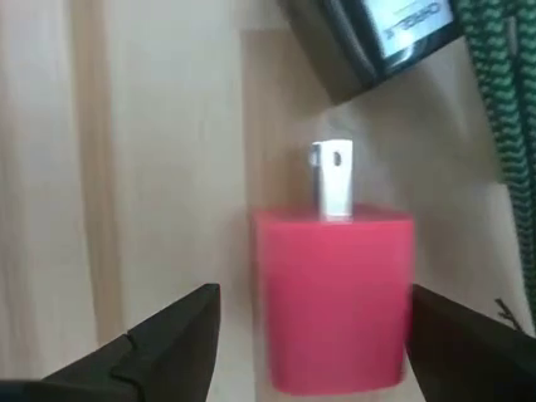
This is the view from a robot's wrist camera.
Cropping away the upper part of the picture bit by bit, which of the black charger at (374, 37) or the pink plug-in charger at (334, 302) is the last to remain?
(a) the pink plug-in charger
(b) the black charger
a

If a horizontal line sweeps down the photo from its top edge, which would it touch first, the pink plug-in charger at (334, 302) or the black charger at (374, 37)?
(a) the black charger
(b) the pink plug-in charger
a

